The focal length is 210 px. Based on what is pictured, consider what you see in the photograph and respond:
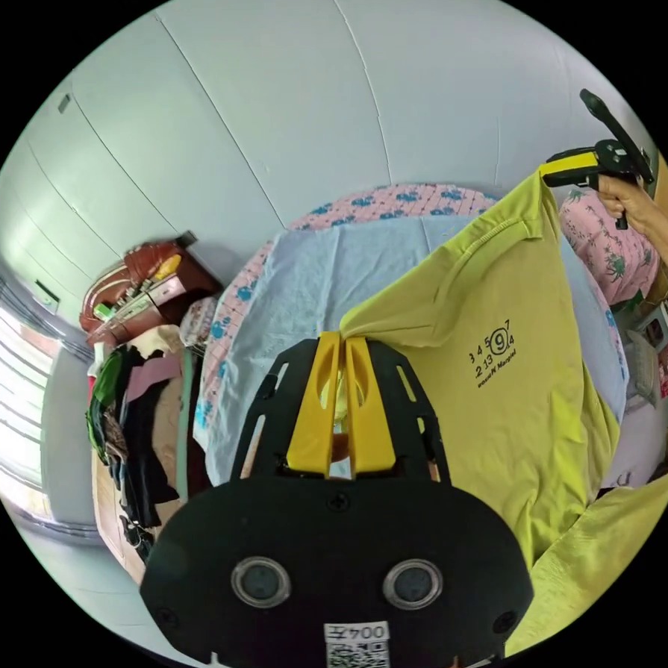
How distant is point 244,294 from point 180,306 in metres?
0.969

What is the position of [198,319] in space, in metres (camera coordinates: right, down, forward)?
(-0.937, -0.101, 1.281)

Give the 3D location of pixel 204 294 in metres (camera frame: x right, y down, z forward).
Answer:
(-0.958, -0.294, 1.372)

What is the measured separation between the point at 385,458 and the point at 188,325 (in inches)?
64.45

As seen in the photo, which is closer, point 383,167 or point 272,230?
point 383,167

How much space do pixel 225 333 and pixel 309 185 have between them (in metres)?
0.838

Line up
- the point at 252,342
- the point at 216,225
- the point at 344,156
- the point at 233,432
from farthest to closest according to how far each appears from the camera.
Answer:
the point at 216,225 > the point at 344,156 > the point at 252,342 > the point at 233,432

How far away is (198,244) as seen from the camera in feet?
3.851

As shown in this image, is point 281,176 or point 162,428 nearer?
point 281,176

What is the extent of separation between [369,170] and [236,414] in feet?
3.915

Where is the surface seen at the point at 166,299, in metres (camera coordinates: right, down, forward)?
(-1.224, -0.256, 1.250)

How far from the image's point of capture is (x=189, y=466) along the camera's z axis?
1124 millimetres

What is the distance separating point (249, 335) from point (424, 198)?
0.943m

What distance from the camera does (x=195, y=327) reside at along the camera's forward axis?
1.256 meters

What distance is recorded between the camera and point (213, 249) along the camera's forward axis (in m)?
1.233

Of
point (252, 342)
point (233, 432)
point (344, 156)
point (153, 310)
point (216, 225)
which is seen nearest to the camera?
point (233, 432)

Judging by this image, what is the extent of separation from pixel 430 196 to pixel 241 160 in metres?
0.920

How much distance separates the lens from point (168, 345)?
1337 millimetres

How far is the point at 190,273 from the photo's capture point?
48.22 inches

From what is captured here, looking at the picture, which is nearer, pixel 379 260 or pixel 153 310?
pixel 379 260

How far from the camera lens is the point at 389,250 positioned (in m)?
0.687

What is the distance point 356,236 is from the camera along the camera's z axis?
76.7cm

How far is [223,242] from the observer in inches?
47.14
